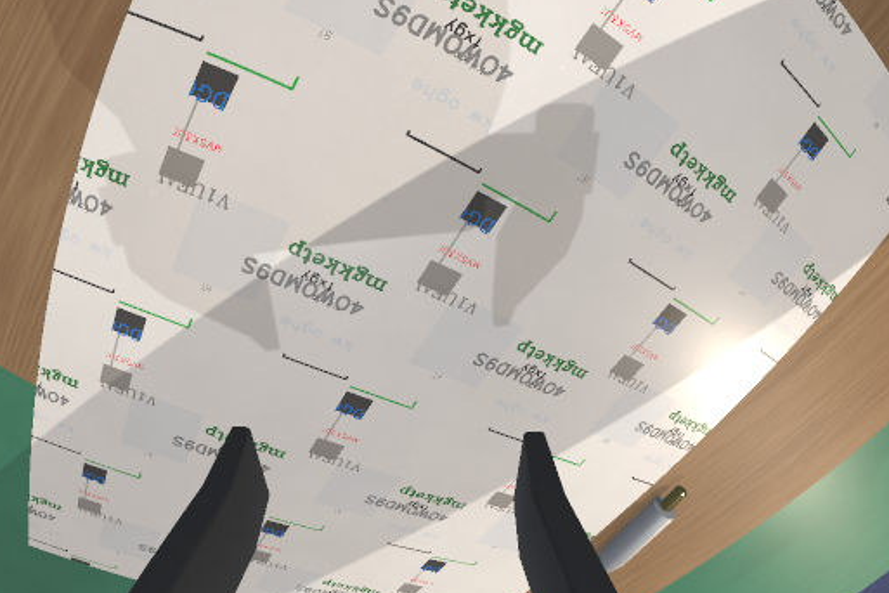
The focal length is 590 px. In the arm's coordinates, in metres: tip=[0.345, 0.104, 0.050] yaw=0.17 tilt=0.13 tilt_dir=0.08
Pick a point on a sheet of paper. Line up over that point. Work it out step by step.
Sheet of paper: pixel (444, 250)
Going straight down, the gripper lands at: (376, 343)
Error right in the image ~ 0.018 m
Error up in the image ~ 0.026 m
Image right, in the arm's axes = (cos(yaw), sin(yaw)) = (cos(0.17), sin(0.17)) = (0.986, 0.169)
Image up, in the arm's axes = (-sin(yaw), cos(yaw)) = (-0.169, 0.986)
Move = error right * image right + error up * image up = 0.018 * (0.986, 0.169) + 0.026 * (-0.169, 0.986) = (0.013, 0.029) m
New position = tip + move = (0.345, 0.104) + (0.013, 0.029) = (0.358, 0.133) m
Distance to move = sqrt(0.013**2 + 0.029**2) = 0.032 m
Lined up to begin with (within 0.02 m)? 0.032 >= 0.02, so no
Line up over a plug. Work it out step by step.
Plug: pixel (642, 529)
Going straight down, the gripper lands at: (376, 343)
Error right in the image ~ 0.097 m
Error up in the image ~ -0.093 m
Image right, in the arm's axes = (cos(yaw), sin(yaw)) = (cos(0.17), sin(0.17)) = (0.986, 0.169)
Image up, in the arm's axes = (-sin(yaw), cos(yaw)) = (-0.169, 0.986)
Move = error right * image right + error up * image up = 0.097 * (0.986, 0.169) + (-0.093) * (-0.169, 0.986) = (0.111, -0.075) m
New position = tip + move = (0.345, 0.104) + (0.111, -0.075) = (0.456, 0.029) m
Distance to move = sqrt(0.111**2 + (-0.075)**2) = 0.134 m
Lined up to begin with (within 0.02 m)? 0.134 >= 0.02, so no
